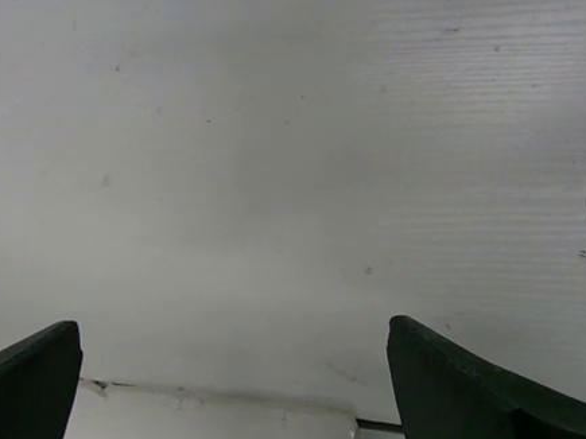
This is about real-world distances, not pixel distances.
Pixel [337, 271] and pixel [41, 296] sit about 17.8 centimeters from each other.
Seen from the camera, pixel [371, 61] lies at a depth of 25.0 centimeters.
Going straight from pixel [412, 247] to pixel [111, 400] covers 18.9 centimeters.
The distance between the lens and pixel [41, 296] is 30.4 centimeters.
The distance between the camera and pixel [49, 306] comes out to 30.2 centimeters.
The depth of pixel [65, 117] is 29.4 centimeters.
